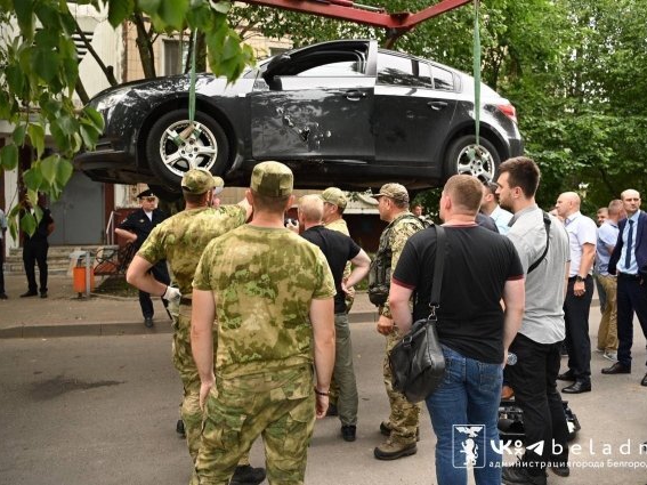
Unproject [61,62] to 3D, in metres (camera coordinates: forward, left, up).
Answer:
(2.19, 0.93, 0.64)

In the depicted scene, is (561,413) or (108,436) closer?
(561,413)

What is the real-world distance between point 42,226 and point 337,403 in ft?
25.7

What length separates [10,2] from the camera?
219 cm

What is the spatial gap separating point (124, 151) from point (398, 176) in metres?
2.37

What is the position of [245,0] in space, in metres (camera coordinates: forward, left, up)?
(4.53, 0.57, 1.77)

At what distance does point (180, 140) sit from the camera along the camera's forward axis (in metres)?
5.05

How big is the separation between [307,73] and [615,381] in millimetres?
4300

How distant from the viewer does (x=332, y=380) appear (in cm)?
506

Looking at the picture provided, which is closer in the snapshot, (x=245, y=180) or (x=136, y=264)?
(x=136, y=264)

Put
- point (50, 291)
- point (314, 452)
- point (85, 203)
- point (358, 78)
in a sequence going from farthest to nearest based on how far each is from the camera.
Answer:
point (85, 203) → point (50, 291) → point (358, 78) → point (314, 452)

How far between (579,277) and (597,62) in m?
15.5

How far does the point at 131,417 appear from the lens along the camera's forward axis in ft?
16.8

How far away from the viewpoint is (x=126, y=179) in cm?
590

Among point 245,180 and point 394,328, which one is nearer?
point 394,328

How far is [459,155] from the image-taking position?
5797mm

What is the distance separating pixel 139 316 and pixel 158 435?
4.90 meters

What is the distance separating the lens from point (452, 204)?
10.4ft

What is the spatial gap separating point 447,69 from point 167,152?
2.88 meters

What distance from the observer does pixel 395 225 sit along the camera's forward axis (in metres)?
4.35

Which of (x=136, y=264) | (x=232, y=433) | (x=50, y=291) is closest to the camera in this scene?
(x=232, y=433)

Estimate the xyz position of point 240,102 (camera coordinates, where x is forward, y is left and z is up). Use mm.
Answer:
(5268, 707, 1191)

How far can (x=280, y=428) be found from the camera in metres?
2.66
